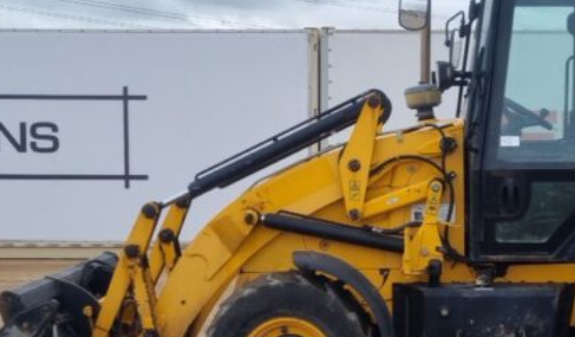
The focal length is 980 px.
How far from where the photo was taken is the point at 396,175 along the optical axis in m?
5.15

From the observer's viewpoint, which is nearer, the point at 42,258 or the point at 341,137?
the point at 341,137

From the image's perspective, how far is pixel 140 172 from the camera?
12065 millimetres

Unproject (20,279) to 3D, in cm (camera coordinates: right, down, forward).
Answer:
(-289, 121, 1098)

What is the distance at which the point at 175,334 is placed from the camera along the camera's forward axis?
516 centimetres

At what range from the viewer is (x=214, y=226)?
5.17 m

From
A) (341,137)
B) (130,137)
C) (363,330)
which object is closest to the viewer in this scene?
(363,330)

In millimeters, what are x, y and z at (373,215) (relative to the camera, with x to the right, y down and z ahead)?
(446, 245, 5089)

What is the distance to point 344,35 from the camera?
1190 cm

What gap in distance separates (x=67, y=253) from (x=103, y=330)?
23.9 feet

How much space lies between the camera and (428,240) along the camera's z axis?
4.91 metres

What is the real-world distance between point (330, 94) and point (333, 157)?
683cm

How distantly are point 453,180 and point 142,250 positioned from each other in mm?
1652

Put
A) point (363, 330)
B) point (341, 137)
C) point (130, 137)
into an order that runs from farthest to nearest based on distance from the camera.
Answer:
point (130, 137) → point (341, 137) → point (363, 330)

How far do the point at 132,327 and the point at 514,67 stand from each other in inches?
95.0

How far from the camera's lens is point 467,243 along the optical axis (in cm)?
497

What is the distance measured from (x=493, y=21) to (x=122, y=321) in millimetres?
2468

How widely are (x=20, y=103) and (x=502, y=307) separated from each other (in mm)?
8646

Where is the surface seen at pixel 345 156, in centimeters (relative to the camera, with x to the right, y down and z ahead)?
(30, -6, 508)

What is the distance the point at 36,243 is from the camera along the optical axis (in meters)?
12.2

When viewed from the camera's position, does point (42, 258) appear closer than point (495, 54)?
No

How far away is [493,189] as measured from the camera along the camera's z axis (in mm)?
4860

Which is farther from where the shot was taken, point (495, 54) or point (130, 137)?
point (130, 137)
